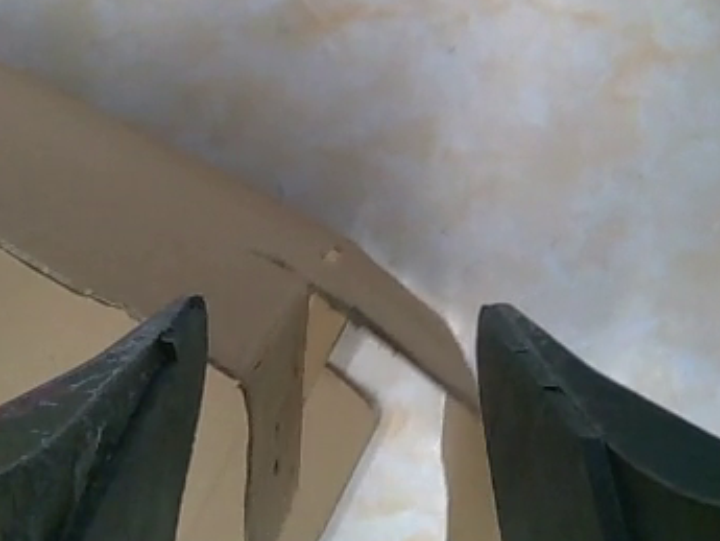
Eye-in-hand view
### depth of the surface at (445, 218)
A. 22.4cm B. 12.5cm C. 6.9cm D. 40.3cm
D

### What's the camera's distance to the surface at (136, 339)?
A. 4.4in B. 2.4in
A

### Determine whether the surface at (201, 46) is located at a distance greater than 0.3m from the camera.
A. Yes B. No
A

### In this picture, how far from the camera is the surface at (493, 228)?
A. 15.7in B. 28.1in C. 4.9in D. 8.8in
A

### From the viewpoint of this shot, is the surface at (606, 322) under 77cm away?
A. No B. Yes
B

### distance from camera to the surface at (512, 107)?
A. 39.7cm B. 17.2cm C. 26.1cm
A

